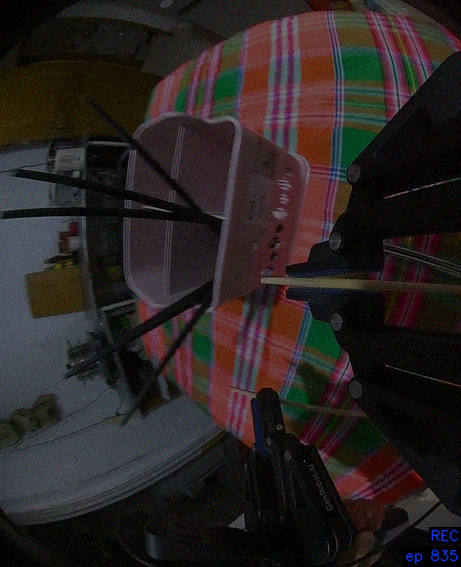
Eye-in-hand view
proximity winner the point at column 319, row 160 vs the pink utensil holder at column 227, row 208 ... The pink utensil holder at column 227, row 208
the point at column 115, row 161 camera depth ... 123.4cm
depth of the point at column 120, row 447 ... 85.5cm
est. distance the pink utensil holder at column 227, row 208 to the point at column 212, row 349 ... 26.3cm
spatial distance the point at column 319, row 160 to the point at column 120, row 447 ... 146.5cm
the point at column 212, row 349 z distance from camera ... 34.5cm
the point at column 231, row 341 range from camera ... 31.3cm
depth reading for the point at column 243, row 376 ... 31.4cm
